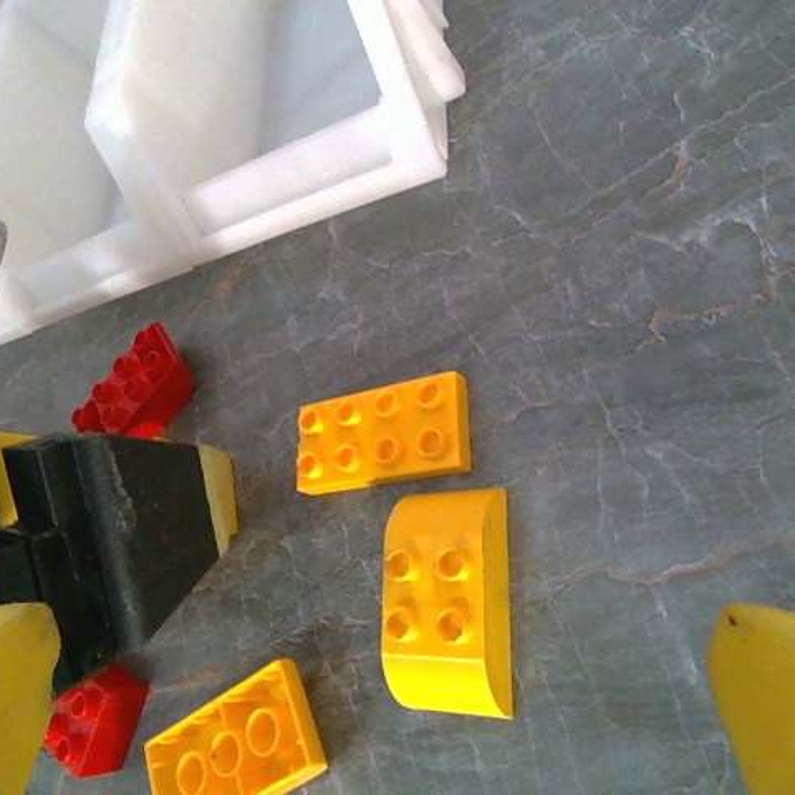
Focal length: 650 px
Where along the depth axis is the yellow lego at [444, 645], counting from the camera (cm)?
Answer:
17.1 cm
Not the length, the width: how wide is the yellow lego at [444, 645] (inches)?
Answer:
1.4 in
